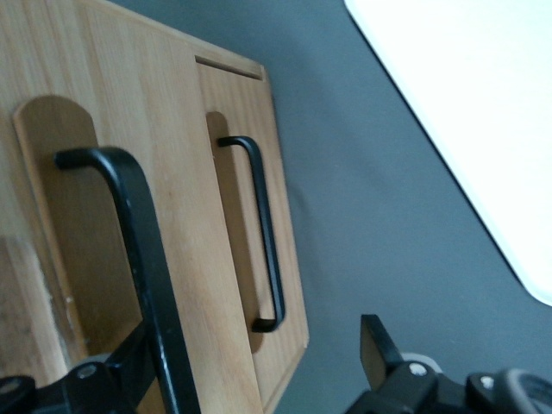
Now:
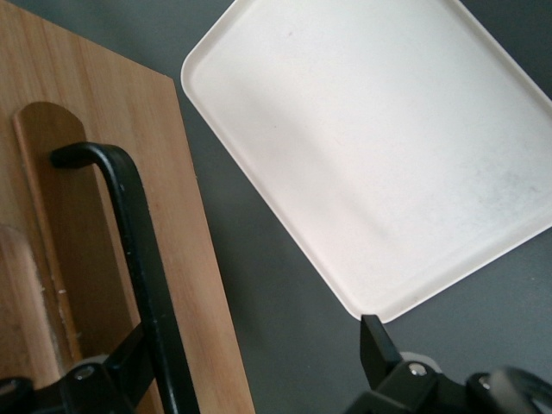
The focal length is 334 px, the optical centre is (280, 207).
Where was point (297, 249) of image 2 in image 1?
[468, 213]
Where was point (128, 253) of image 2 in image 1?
on the gripper
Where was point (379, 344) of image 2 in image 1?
on the gripper
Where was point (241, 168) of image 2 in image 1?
[410, 109]
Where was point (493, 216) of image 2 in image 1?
out of view
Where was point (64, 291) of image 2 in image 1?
moved
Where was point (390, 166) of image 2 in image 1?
out of view
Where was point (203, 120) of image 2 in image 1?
[364, 44]
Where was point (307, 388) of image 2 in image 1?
[445, 363]
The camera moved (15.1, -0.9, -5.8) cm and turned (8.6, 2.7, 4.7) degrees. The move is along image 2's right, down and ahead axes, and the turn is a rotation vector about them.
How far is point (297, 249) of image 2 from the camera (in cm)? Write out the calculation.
Same point in image 1: (468, 213)
Lens distortion: small
Without the rotation = (468, 213) rotated by (-8.6, -2.7, -4.7) degrees = (452, 248)
Disparity in x = 452 - 297 = 155 px
Pixels from centre = 452 - 280 = 172 px
Depth = (focal length · move right - pixels from centre · move ahead) / disparity = (334 · 15.1 - 172 · (-5.8)) / 155 = (5043.4 - (-997.6)) / 155 = 6041 / 155 = 39.0 cm
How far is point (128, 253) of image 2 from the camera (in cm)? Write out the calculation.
Same point in image 1: it moves with the camera, so can't triangulate
Depth by eye ≈ 11.7 cm
